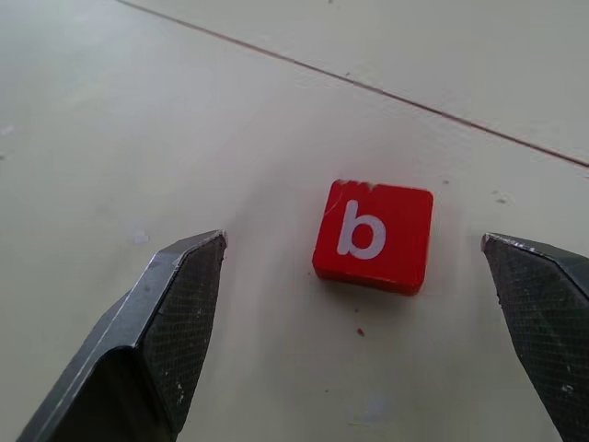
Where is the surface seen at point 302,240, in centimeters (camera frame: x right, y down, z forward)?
(0.4, 0.7, 12.0)

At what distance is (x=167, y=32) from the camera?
0.657 feet

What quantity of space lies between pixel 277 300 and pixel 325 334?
1.8cm

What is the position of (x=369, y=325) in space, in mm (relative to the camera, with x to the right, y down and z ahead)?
(23, 30, 104)

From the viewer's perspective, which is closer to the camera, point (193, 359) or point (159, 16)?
point (193, 359)

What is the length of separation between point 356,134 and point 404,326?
75 mm

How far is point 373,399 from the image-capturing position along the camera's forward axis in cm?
9.4

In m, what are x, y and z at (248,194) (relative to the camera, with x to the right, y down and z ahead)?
(-0.015, -0.009, 0.131)

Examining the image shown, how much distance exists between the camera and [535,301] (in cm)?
7.7

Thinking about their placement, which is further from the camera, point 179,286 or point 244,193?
point 244,193

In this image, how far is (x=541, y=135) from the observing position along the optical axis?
0.425 ft

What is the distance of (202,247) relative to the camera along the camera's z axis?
0.084 meters

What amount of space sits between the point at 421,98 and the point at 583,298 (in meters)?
0.104

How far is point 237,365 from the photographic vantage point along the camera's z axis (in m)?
0.102

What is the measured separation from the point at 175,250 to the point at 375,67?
12.4 cm

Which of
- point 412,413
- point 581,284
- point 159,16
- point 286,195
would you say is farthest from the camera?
point 159,16

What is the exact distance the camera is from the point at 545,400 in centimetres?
7.2

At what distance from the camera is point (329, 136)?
0.142 meters

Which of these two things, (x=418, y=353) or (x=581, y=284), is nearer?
(x=581, y=284)

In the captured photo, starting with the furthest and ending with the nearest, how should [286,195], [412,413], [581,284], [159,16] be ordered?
[159,16], [286,195], [412,413], [581,284]

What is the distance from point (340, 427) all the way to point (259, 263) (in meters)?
0.052

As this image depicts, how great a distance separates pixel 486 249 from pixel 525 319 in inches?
0.79

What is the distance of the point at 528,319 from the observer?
79mm
